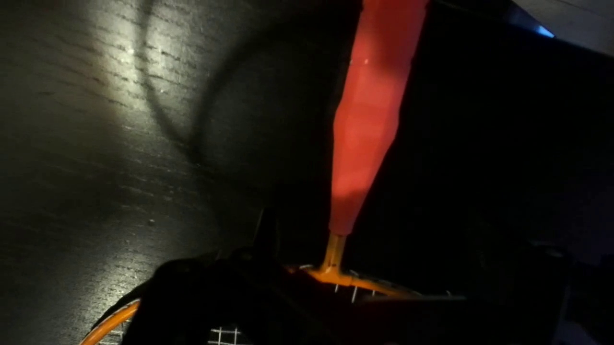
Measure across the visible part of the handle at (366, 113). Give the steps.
True size ≈ 2.7 cm
Endpoints: (337, 106), (398, 121)
Apparent size = √((398 − 337)² + (121 − 106)²) = 63 px
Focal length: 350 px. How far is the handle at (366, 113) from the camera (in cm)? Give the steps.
Depth = focal length × true size / apparent size = 350 × 2.7 / 63 = 15.0 cm
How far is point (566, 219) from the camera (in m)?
0.186
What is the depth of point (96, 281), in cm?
19.5
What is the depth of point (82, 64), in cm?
15.5
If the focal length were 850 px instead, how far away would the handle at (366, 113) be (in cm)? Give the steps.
Depth = focal length × true size / apparent size = 850 × 2.7 / 63 = 36.4 cm
